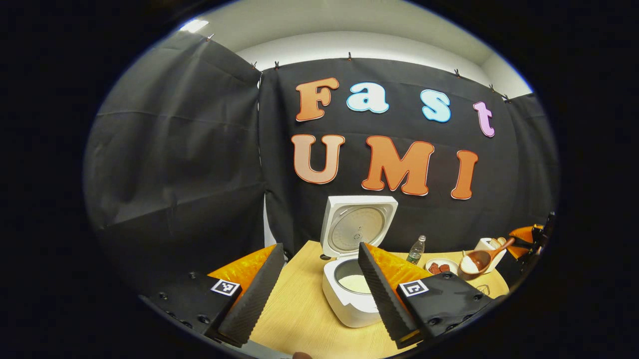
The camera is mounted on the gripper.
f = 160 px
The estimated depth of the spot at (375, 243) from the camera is 453 mm.
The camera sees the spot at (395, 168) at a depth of 712 mm.
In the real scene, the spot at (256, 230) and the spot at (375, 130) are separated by 962 mm, point to point.
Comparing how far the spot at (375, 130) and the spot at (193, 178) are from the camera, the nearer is the spot at (193, 178).
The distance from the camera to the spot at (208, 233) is 556 mm.
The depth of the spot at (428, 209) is 676 mm.
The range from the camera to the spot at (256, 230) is 924 mm.
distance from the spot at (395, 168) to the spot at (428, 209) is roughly 310 mm
